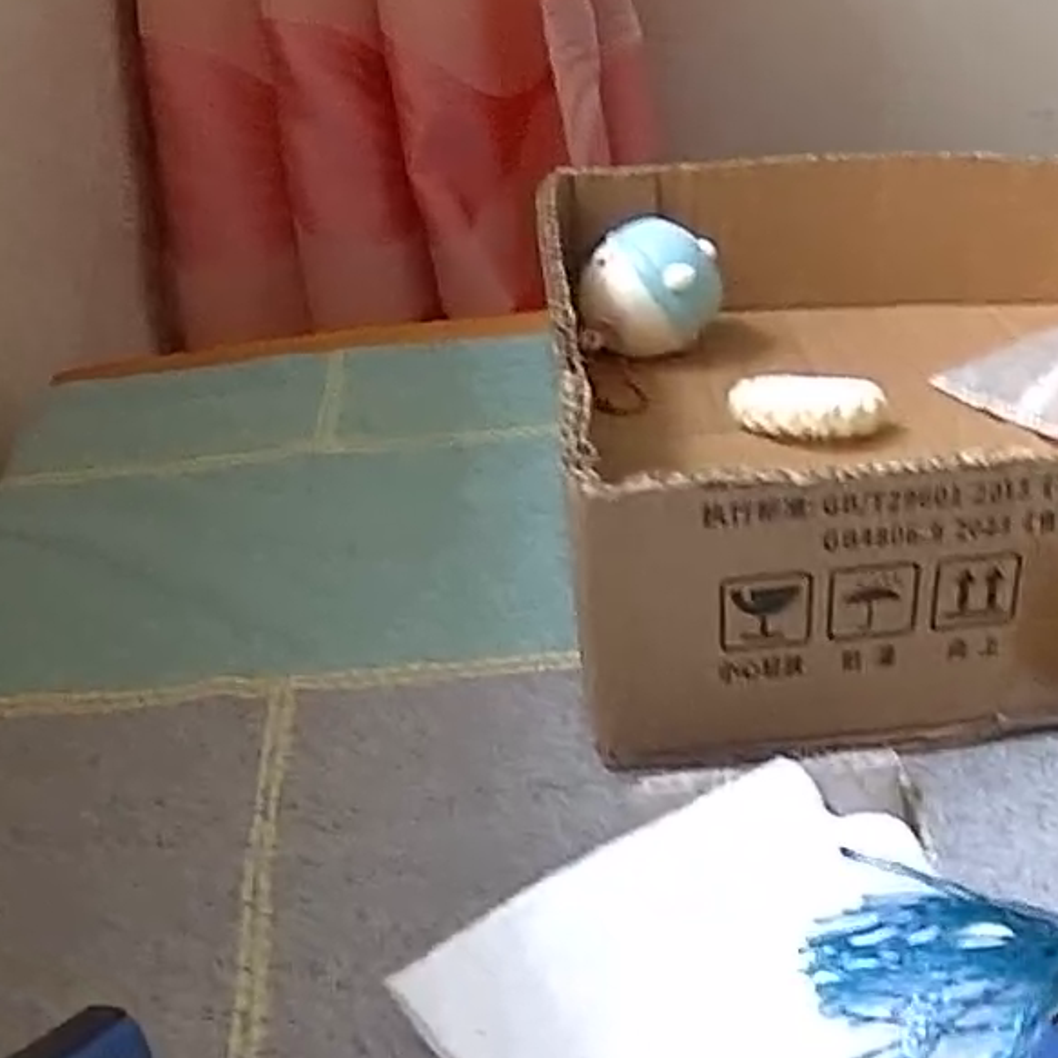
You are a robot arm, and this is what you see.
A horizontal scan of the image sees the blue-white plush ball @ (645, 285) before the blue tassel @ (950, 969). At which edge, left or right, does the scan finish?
Right.
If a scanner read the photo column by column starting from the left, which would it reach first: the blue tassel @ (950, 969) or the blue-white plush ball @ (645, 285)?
The blue-white plush ball.
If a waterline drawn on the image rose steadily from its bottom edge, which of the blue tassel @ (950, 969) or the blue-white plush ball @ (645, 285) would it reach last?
The blue-white plush ball.
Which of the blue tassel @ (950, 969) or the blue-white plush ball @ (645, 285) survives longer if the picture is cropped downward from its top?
The blue tassel.
